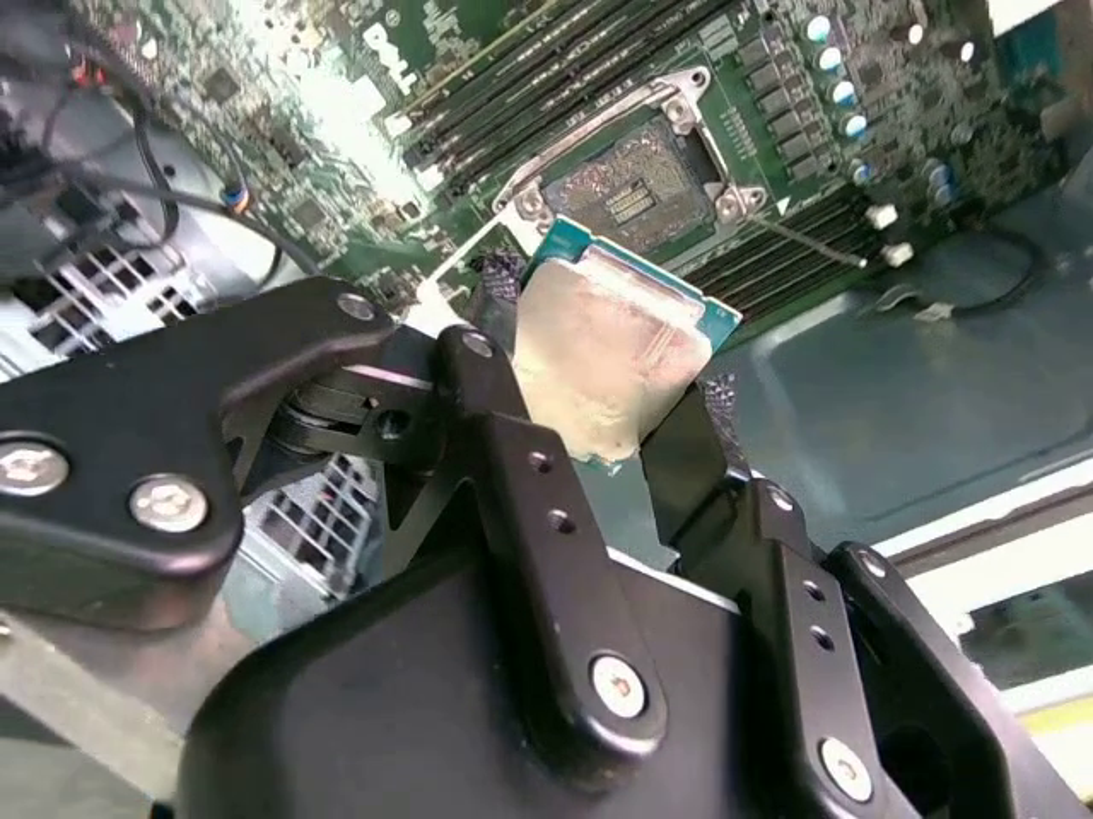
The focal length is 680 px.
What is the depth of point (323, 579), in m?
0.32
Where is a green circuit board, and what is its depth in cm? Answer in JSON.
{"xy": [327, 77], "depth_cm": 26.8}
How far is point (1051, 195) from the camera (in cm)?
27.2
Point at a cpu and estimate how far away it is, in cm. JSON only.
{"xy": [613, 350], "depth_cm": 14.3}
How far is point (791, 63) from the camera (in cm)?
26.0
